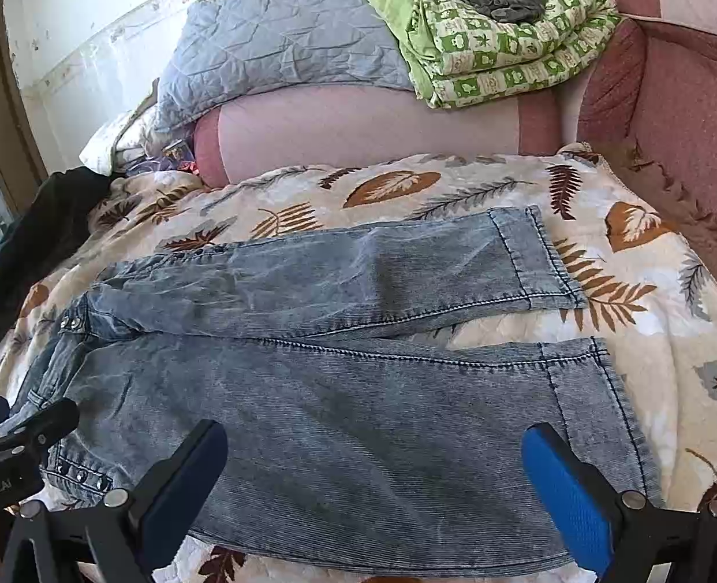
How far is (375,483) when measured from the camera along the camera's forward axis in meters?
0.200

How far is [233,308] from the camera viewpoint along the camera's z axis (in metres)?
0.332

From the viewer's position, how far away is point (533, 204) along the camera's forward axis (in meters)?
0.430

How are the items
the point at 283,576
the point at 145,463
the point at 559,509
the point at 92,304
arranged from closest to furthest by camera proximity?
1. the point at 559,509
2. the point at 283,576
3. the point at 145,463
4. the point at 92,304

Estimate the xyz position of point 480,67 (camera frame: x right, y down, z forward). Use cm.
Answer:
(19.2, -37.0, 47.1)

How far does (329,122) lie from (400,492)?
0.644 metres

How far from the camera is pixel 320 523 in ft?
0.601

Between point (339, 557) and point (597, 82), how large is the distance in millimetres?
818

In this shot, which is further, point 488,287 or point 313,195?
point 313,195

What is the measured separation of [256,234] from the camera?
19.12 inches

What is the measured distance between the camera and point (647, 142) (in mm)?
475

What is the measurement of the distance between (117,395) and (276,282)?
20.6 cm

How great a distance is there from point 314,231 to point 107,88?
165.1cm

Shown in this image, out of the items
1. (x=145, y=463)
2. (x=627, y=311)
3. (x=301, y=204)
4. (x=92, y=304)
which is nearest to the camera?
(x=145, y=463)

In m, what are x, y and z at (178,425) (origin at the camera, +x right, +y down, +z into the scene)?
(-0.147, 0.105, 0.246)

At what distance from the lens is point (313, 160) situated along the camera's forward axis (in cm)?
67.7

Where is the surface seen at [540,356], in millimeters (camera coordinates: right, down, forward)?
(141, 49, 247)

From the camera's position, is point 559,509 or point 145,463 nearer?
point 559,509

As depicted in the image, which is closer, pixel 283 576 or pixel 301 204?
pixel 283 576

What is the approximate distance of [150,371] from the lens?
0.297 metres

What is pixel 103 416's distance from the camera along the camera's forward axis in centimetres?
25.4

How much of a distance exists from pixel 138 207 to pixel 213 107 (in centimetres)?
27.5

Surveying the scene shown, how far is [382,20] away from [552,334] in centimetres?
61.0
